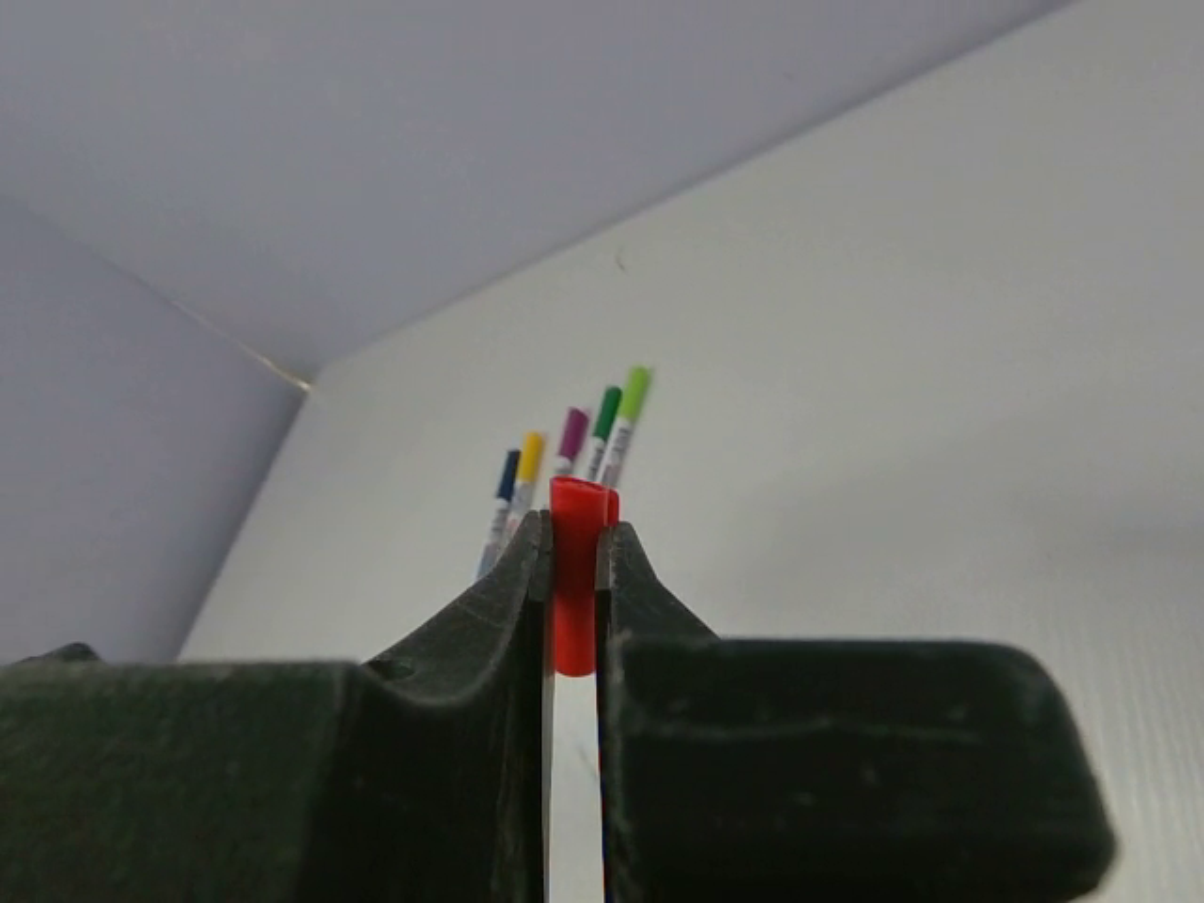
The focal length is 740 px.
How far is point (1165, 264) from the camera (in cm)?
32.7
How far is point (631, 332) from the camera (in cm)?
55.2
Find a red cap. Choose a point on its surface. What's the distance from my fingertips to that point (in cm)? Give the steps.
Where the fingertips would meet: at (600, 530), depth ≈ 14.9 cm
Red cap: at (586, 503), depth ≈ 14.4 cm
Forward = object depth − fingertip depth = 14.4 − 14.9 = -0.5 cm
Right of the fingertips ≈ -0.3 cm
Down from the fingertips ≈ -0.6 cm
Straight-line distance = √(forward² + right² + down²) = √((-0.5)² + (-0.3)² + (-0.6)²) = 0.8 cm
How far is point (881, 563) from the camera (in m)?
0.332
